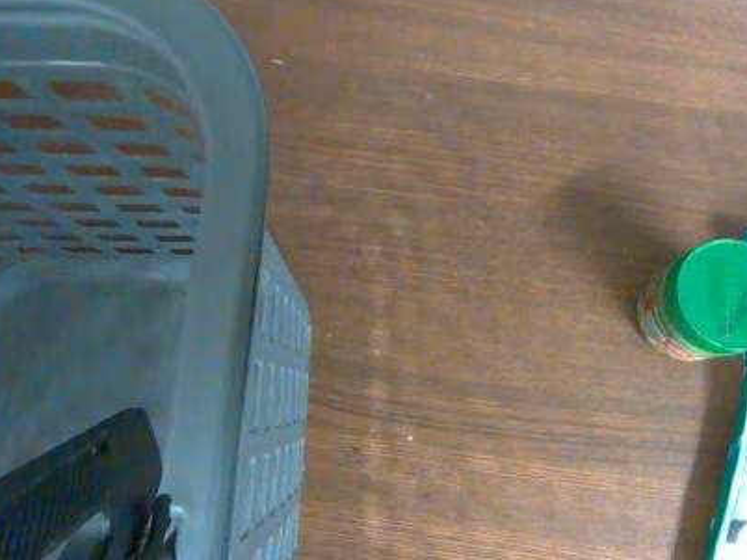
Input: depth of the grey basket @ (78, 287)
1. 63.1 centimetres
2. 96.0 centimetres
3. 41.5 centimetres
4. 27.3 centimetres
Output: 3
Input: Check whether the grey basket @ (78, 287) lies right of the TCP.
1. No
2. Yes
Output: 1
Input: Q: how far are the fingertips from the jar @ (714, 298)?
1. 113.1 centimetres
2. 58.3 centimetres
3. 30.1 centimetres
4. 219.3 centimetres
Output: 3
